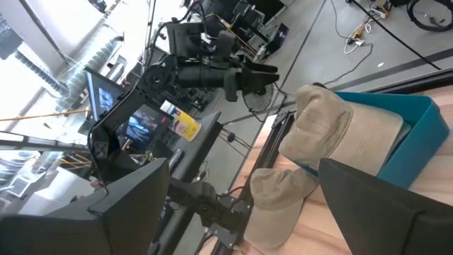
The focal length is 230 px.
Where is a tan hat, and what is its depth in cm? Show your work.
Pixel: (280, 187)
Edge pixels: (251, 193), (297, 218)
Size in pixels = sqrt((297 - 251)^2 + (218 - 193)^2) = 52 px
True size ≈ 12.1 cm
Depth = focal length * true size / size in pixels = 230 * 12.1 / 52 = 53.5 cm
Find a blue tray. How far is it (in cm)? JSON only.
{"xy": [415, 107], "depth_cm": 35.0}
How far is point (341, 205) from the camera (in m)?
0.090
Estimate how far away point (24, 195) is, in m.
3.980
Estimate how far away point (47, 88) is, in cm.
377.4
